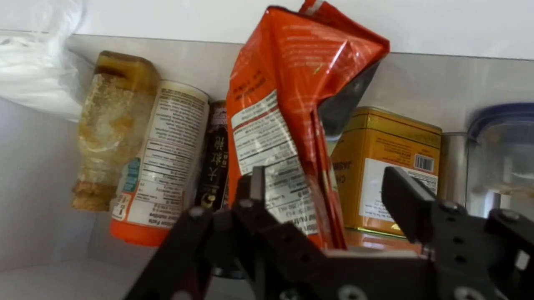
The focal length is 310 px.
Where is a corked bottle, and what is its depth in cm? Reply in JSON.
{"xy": [113, 125], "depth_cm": 23.4}
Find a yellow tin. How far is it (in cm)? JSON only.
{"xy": [348, 183], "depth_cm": 23.4}
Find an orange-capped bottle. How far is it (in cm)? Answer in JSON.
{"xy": [167, 154], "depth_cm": 27.0}
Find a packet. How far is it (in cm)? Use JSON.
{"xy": [267, 121], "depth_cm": 16.3}
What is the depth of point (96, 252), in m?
0.387
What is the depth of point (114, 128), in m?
0.234
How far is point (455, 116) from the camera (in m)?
0.238
